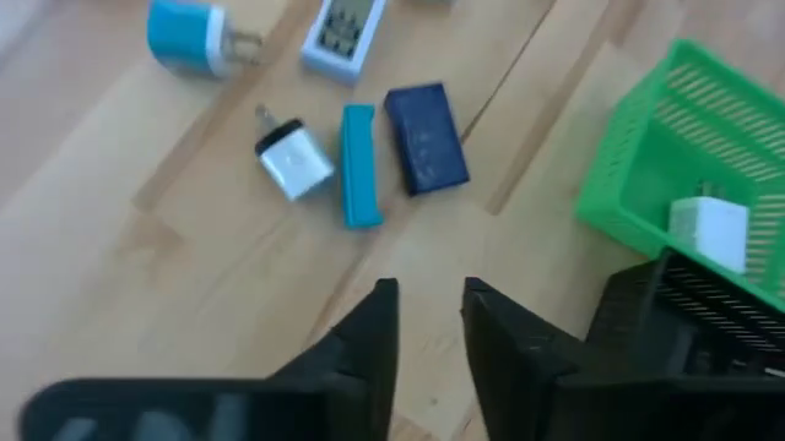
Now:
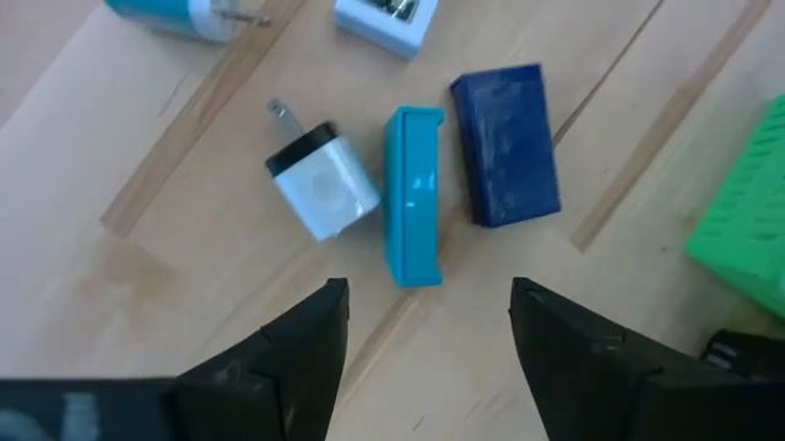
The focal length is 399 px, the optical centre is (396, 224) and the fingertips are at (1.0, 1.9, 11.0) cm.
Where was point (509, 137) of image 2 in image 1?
[426, 129]
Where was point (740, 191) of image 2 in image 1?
[616, 161]
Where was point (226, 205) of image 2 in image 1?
[224, 185]
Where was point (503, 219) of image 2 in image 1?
[427, 186]
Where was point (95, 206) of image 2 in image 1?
[128, 191]
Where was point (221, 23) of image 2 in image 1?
[225, 64]
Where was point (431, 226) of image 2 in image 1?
[371, 181]
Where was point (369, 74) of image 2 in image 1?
[326, 96]
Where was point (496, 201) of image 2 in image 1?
[420, 173]
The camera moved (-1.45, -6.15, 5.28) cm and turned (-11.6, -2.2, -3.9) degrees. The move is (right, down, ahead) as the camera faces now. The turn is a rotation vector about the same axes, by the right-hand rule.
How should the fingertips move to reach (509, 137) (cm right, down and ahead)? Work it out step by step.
In image 1: (426, 129)
Lens distortion: small
With the camera's turn undone = (426, 129) rotated by (11.6, 2.2, 3.9) degrees = (454, 41)
Disparity in y = 41 − 137 = -96 px
Pixels from centre = 41 − 224 = -183 px
Depth = (focal length × move down − pixels from centre × move ahead) / disparity = (399 × (-6.15) − (-183) × 5.28) / (-96) = (-2453.85 − (-966.24)) / (-96) = -1487.61 / (-96) = 15.5 cm
Right of the camera = (x − centre x) × depth / focal length = (509 − 396) × 15.5 / 399 = 4.4 cm
Down from the camera = (y − centre y) × depth / focal length = (137 − 224) × 15.5 / 399 = -3.4 cm
From the fingertips = (right, down, depth) − fingertips = (4.4, -3.4, 15.5) − (1.0, 1.9, 11.0) = (3.4, -5.3, 4.5) cm
Between the fingers? no
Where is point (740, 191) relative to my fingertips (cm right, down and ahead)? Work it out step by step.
In image 1: (616, 161)
Lens distortion: small
With the camera's turn undone = (616, 161) rotated by (11.6, 2.2, 3.9) degrees = (656, 89)
Disparity in y = 89 − 191 = -102 px
Pixels from centre = 89 − 224 = -135 px
Depth = (focal length × move down − pixels from centre × move ahead) / disparity = (399 × (-6.15) − (-135) × 5.28) / (-102) = (-2453.85 − (-712.8)) / (-102) = -1741.05 / (-102) = 17.1 cm
Right of the camera ≈ 15.0 cm
Down from the camera ≈ -1.4 cm
From the fingertips = (right, down, depth) − fingertips = (15.0, -1.4, 17.1) − (1.0, 1.9, 11.0) = (14.0, -3.3, 6.1) cm
Between the fingers? no
